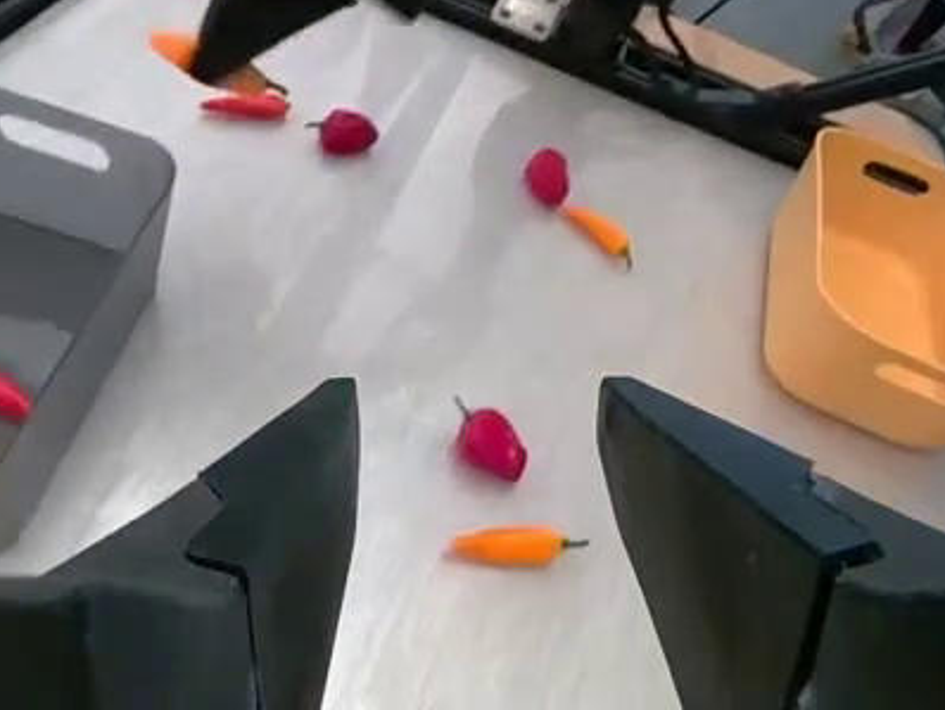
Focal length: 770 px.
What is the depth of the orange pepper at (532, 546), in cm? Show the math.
True size: about 6.8 cm
Opposite edges: (449, 546), (585, 546)
Size in pixels = 585 - 449 = 136 px
Distance = focal length * true size / size in pixels = 770 * 6.8 / 136 = 38.5 cm
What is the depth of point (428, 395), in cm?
41.3
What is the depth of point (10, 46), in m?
0.51
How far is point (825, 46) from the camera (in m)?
2.79
